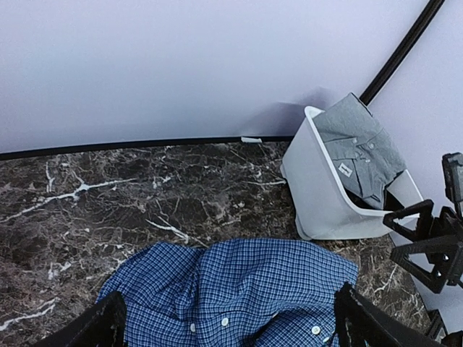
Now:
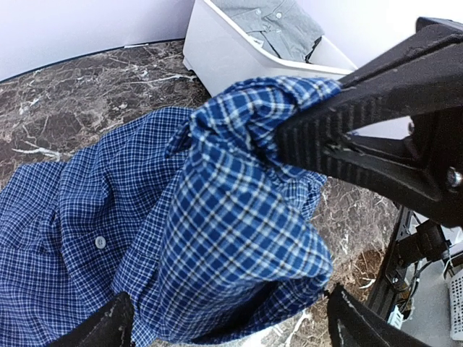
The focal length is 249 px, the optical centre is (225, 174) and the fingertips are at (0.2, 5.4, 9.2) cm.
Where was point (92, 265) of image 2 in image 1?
[215, 336]
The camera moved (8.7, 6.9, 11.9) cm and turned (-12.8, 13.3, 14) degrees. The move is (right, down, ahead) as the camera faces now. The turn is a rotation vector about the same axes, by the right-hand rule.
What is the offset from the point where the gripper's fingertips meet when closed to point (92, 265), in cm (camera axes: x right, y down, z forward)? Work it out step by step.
Match in image 1: (215, 336)
Lens distortion: too large to triangulate
Estimated depth ≈ 20.1 cm
Right of the camera ≈ -12.5 cm
Down from the camera ≈ 8.6 cm
Offset = (right, down, depth) − fingertips = (-12.5, 8.6, 20.1) − (0.2, 5.4, 9.2) = (-12.7, 3.2, 10.9) cm
Would the fingertips close on that exact spot? no
